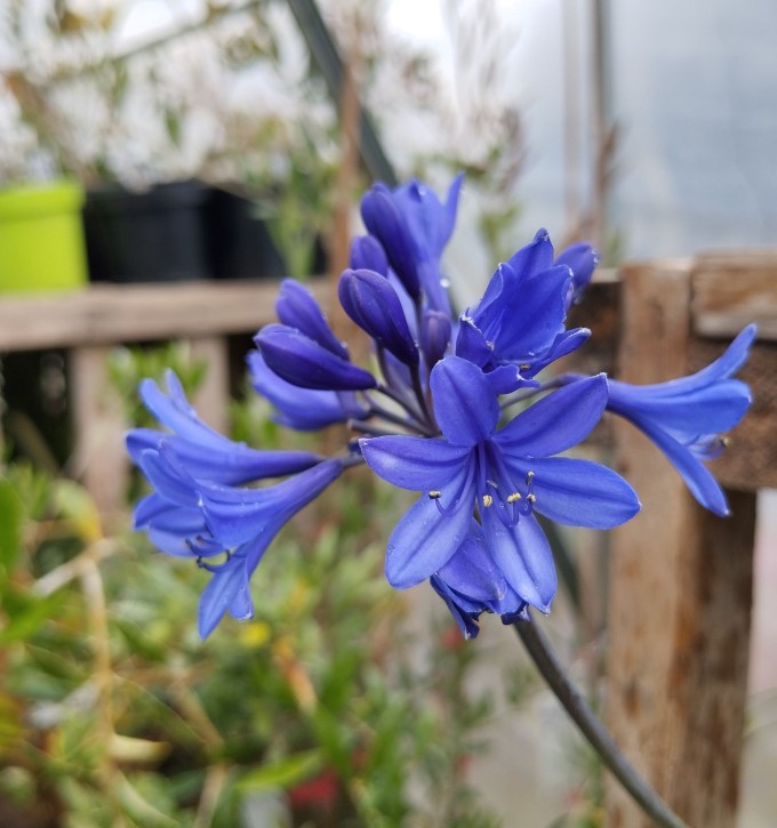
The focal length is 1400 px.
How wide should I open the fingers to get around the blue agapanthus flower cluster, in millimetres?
~137 mm.
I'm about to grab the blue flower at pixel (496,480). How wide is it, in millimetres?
~51 mm.
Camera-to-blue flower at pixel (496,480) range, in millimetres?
~314 mm.
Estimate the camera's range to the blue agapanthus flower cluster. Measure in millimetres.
~325 mm.
